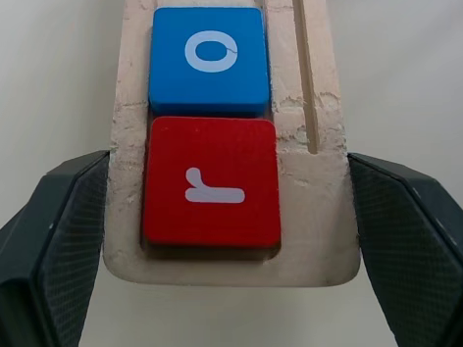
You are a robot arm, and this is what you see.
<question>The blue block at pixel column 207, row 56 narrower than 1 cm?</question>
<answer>Nope.</answer>
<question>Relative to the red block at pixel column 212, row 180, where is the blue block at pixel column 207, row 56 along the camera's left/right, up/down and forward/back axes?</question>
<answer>Left 0.1 cm, then up 3.2 cm, then forward 1.5 cm.</answer>
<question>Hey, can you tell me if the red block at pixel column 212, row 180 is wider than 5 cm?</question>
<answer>Nope.</answer>
